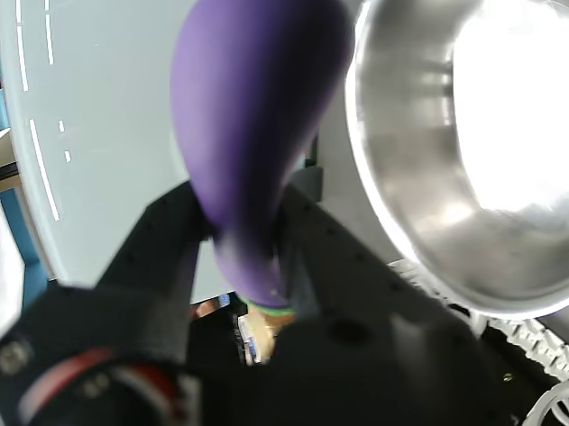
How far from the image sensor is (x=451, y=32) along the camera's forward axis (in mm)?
247

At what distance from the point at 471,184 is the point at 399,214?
0.075m

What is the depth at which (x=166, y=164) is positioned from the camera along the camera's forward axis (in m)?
0.448

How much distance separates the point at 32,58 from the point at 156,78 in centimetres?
15.6

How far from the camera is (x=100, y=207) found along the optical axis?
43.5cm

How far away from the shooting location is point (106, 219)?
0.445 meters

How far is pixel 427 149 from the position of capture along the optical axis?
286 millimetres

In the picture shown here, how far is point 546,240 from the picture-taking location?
0.226 metres

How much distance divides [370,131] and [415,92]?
51 mm

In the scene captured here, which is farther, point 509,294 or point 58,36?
point 58,36

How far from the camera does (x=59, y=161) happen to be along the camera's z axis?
15.27 inches

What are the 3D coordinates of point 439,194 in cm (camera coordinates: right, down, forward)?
(12.1, -1.5, 28.4)

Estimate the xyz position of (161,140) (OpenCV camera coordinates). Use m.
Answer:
(-0.143, -0.086, 0.432)

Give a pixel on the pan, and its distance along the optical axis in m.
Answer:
(465, 149), 0.280 m

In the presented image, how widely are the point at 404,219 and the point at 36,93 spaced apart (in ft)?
1.293

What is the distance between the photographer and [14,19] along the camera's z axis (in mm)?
291

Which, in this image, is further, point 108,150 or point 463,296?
point 108,150

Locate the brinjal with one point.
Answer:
[258, 131]

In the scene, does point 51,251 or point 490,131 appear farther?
point 51,251
